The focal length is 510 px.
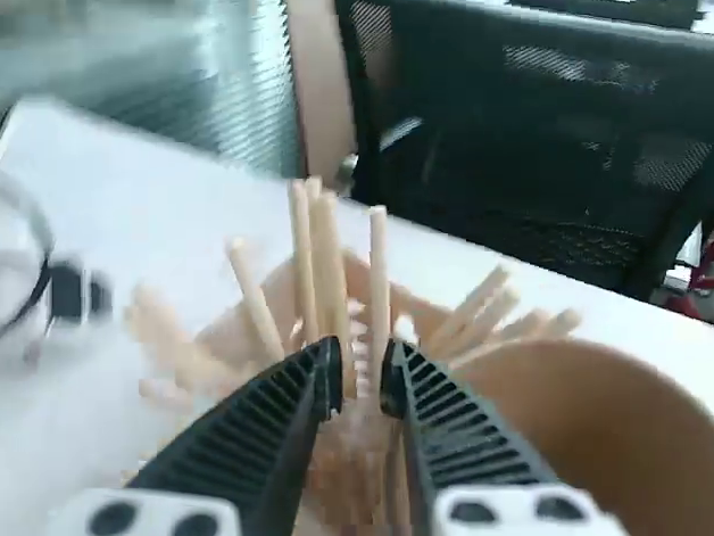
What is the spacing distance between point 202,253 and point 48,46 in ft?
1.800

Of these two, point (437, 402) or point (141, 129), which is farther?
point (141, 129)

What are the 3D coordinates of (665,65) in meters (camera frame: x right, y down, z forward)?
(0.254, -0.167, 0.418)

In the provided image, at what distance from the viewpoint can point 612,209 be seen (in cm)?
58.3

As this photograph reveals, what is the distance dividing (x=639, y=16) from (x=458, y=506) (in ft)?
3.430

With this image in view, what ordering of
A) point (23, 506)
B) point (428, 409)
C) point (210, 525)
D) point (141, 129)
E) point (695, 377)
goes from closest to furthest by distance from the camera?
point (210, 525) < point (428, 409) < point (23, 506) < point (695, 377) < point (141, 129)

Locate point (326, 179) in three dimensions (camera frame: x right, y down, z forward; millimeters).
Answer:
(-69, -203, 1175)

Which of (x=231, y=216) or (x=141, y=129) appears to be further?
(x=141, y=129)

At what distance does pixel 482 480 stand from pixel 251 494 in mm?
38

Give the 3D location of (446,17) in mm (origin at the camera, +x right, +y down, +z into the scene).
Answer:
(82, -229, 471)

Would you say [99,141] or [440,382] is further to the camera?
[99,141]

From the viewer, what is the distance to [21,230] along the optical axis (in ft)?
1.556

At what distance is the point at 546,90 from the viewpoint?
49.3 cm

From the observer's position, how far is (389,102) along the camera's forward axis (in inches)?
24.53

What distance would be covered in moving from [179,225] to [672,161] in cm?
49.0

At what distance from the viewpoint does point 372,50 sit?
0.570 meters

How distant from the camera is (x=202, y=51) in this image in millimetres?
993

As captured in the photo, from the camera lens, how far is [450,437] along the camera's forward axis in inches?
3.72

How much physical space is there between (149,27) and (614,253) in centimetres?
83.1

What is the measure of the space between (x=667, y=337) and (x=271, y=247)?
0.349m

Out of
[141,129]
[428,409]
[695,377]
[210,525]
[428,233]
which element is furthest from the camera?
[141,129]

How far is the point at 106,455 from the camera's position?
1.000 ft

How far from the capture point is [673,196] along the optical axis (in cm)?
53.5
